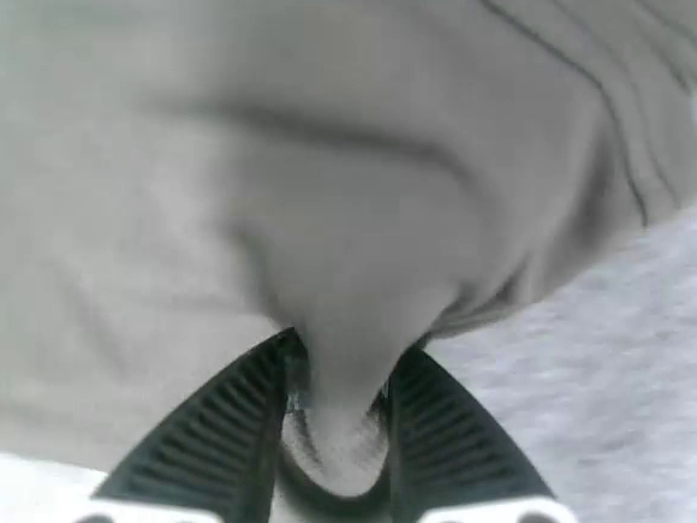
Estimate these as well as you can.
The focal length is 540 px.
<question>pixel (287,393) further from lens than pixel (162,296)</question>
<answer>No</answer>
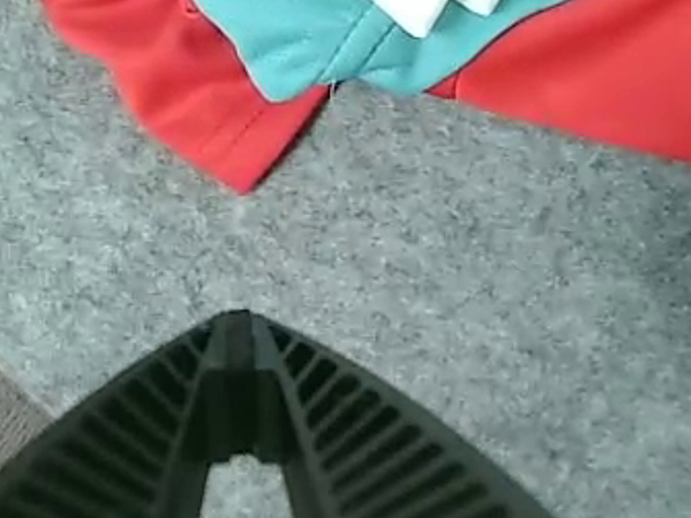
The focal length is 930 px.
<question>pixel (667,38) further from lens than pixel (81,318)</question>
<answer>No</answer>
